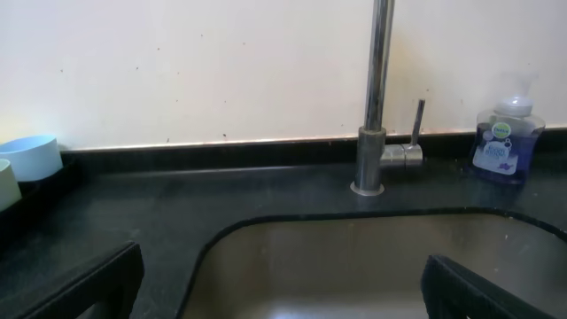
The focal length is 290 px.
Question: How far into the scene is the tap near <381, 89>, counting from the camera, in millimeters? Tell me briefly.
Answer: The camera is separated from the tap near <381, 89> by 363 mm.

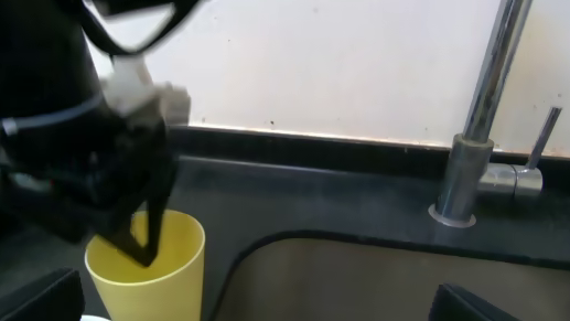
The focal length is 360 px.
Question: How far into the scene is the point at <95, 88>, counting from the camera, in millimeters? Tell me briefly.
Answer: The camera is separated from the point at <95, 88> by 183 mm.

